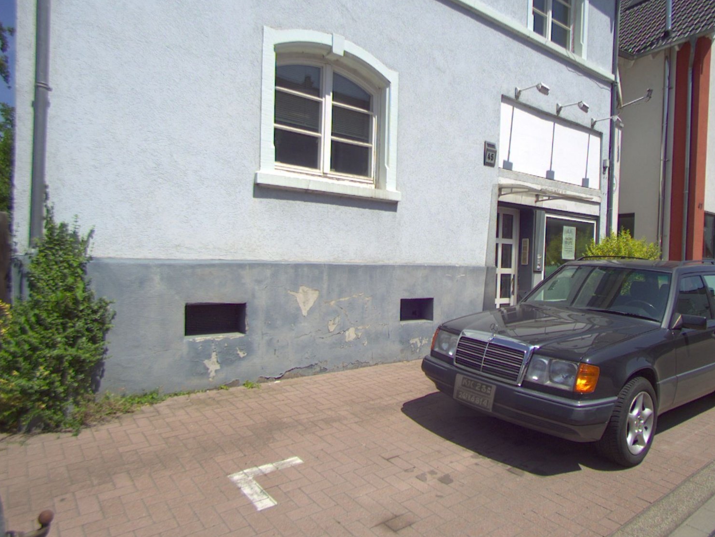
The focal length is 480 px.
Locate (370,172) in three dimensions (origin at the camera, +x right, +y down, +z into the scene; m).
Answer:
(0.17, -1.19, 6.19)

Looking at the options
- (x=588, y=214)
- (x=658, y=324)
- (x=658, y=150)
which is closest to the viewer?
(x=658, y=324)

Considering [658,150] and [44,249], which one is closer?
[44,249]

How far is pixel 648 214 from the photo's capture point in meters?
13.4

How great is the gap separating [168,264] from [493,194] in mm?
4818

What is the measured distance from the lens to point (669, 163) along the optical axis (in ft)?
41.9

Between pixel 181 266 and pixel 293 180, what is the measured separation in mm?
1465

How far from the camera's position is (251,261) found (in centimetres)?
504

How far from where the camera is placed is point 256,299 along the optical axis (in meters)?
5.05

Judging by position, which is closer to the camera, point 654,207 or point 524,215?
point 524,215

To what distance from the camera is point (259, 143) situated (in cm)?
511

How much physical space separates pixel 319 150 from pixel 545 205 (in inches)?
171

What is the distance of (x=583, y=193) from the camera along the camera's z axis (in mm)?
8658

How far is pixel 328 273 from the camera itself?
554cm

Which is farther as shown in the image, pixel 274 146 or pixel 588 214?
pixel 588 214

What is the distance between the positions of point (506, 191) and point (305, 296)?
3892mm

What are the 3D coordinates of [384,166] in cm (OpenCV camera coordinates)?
(35, -126, 609)

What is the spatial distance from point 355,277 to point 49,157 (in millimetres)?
3152

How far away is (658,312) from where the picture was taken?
3.96 metres

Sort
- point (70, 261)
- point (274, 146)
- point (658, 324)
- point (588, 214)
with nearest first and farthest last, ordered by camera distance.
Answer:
point (658, 324) → point (70, 261) → point (274, 146) → point (588, 214)

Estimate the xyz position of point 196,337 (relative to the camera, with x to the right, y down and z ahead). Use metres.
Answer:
(-1.55, 0.64, 4.76)

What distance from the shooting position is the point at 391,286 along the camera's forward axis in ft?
20.0

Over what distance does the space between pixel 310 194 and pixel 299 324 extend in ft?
4.60
